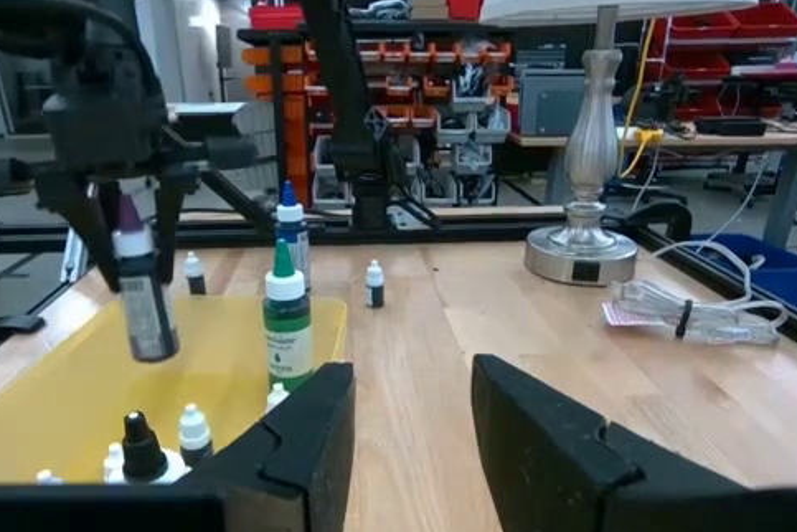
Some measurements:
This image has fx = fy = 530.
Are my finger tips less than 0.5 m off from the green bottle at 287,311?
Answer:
yes
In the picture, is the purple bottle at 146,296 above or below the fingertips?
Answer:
above
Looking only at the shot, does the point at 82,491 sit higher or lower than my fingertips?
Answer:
lower
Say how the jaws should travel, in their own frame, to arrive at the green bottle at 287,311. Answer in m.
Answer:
left 0.062; down 0.091; forward 0.239
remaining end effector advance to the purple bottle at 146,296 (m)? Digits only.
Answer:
0.244
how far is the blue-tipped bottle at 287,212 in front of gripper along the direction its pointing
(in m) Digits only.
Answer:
0.293
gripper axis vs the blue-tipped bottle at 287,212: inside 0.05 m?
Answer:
no
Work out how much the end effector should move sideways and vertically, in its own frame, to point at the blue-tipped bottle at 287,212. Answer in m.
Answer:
left 0.067; down 0.035
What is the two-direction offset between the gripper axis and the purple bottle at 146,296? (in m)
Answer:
left 0.161; down 0.082
